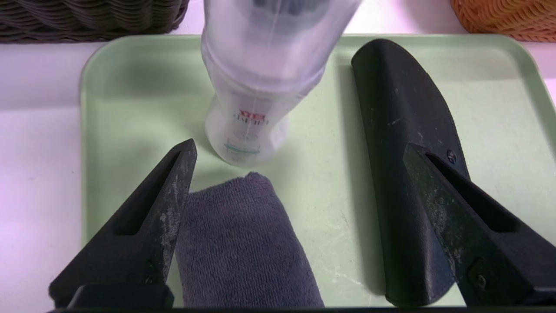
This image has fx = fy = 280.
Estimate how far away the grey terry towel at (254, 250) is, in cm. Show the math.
Real size ~ 6.2 cm
Endpoints: (180, 276), (296, 236)
Size in pixels = sqrt((296 - 180)**2 + (276 - 236)**2) = 123 px
Distance from the camera = focal length * real size / size in pixels = 280 * 6.2 / 123 = 14.1 cm
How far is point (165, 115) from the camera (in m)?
0.19
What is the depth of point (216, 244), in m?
0.14
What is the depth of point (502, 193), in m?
0.23
